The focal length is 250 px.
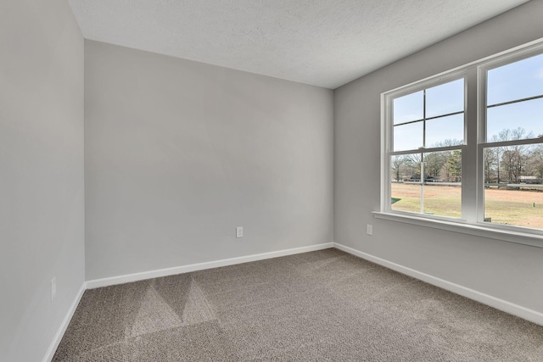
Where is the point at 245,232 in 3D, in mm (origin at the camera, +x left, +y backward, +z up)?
(328, -3178, -656)

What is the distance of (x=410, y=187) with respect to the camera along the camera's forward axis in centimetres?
287

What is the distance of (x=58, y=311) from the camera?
1.64 metres

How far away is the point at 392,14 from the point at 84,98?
2.84m

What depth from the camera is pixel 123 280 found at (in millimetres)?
2533

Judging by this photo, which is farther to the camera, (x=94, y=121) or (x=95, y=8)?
(x=94, y=121)

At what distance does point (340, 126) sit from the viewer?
3703mm

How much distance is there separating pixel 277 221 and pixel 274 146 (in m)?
1.02

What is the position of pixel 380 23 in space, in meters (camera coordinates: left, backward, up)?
(-0.94, -2.16, 1.36)

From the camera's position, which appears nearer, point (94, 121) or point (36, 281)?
point (36, 281)

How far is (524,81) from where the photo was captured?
201 centimetres

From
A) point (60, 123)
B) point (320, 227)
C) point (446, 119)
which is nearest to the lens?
point (60, 123)

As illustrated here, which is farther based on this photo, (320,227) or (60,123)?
(320,227)

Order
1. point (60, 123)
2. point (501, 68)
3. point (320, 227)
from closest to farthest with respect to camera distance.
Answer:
point (60, 123) → point (501, 68) → point (320, 227)

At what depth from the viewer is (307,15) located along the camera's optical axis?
81.7 inches

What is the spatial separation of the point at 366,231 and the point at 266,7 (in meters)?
2.75

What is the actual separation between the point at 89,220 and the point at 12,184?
145 cm

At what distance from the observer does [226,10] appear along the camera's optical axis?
2.00 meters

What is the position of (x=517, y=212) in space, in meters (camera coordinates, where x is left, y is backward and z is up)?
(-2.00, -2.04, -0.26)

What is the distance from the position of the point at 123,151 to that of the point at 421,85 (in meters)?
3.22

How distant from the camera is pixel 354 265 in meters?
3.05

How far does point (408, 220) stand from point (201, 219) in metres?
2.32

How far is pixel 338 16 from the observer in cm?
208
